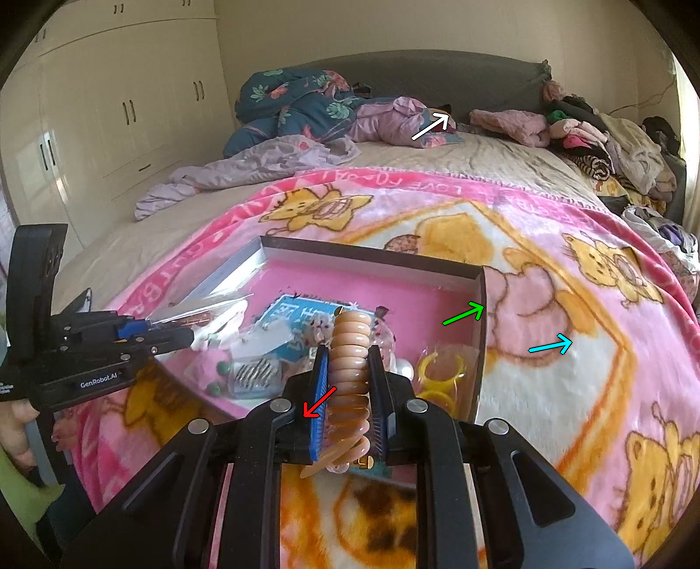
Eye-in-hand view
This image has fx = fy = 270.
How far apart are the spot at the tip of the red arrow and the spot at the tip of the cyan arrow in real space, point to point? 28.2 cm
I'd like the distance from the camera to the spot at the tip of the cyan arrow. 20.8 cm
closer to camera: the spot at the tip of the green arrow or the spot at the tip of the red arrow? The spot at the tip of the red arrow
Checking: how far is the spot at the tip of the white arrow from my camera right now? 139.6 cm
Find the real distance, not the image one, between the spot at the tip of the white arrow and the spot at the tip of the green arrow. 170.4 cm
